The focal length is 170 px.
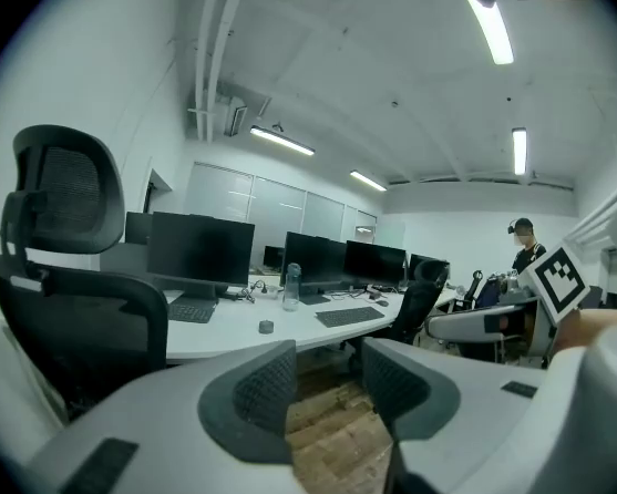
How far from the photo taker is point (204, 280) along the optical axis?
761mm

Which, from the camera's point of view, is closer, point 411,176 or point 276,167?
point 276,167

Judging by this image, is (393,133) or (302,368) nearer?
(302,368)

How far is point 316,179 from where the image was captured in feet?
12.696

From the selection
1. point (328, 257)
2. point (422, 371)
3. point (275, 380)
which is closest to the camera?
point (422, 371)

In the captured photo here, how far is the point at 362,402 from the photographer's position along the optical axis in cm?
93.0

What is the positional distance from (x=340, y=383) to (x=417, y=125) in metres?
3.977

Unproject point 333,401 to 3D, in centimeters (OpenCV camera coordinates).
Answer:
(16.5, 115.2, 94.6)

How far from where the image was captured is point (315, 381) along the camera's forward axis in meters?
1.157

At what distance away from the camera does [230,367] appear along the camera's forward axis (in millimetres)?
67

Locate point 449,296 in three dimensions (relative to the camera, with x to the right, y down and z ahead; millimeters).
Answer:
(1760, 603, 1624)

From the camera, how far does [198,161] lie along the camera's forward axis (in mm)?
2706

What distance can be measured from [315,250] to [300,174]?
10.192ft

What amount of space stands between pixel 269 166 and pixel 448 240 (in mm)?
4460

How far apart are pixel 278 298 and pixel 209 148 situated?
3.269 meters

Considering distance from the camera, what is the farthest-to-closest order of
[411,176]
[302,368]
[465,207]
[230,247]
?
[411,176], [465,207], [302,368], [230,247]

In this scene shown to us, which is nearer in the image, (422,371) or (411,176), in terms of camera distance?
(422,371)

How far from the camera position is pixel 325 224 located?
4.061 meters

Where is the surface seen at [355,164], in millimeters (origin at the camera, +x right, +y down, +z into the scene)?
(1261, -2337, 4348)

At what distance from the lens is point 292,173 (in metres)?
3.602

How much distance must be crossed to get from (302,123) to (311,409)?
4.324 metres

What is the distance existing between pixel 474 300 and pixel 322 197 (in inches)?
147.16

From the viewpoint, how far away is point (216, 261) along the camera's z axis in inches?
30.74
